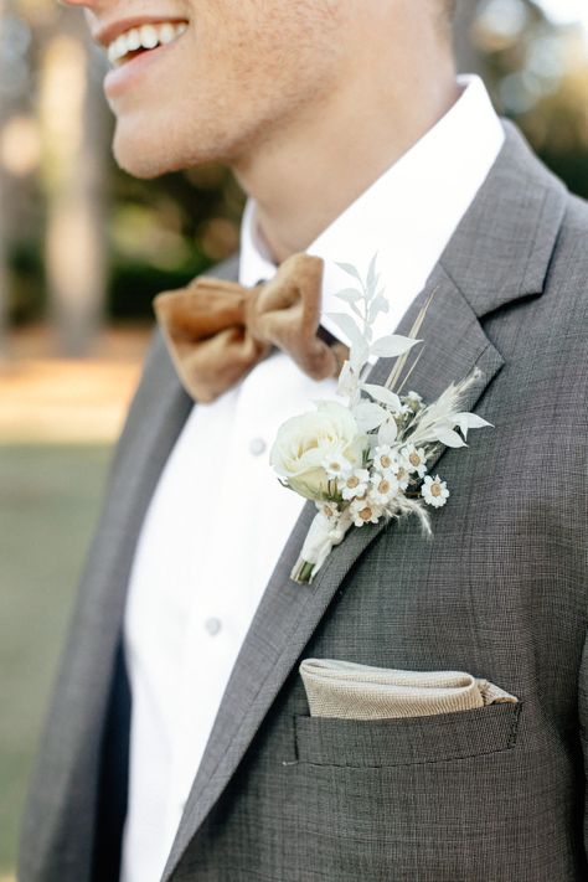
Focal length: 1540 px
Which is the bigger of the two objects in reality, the white ribbon wrap at x=320, y=543 or the beige linen pocket square at x=392, y=691? Reply in plain English.
The beige linen pocket square is the larger one.
how far away is the shirt collar at x=401, y=210 from the camera in this shot
(Unit: m) Reply in plain English.
0.759 m from the camera.
Does the white ribbon wrap at x=320, y=543 stretch wider than 0.03 m? Return a boolean.
False
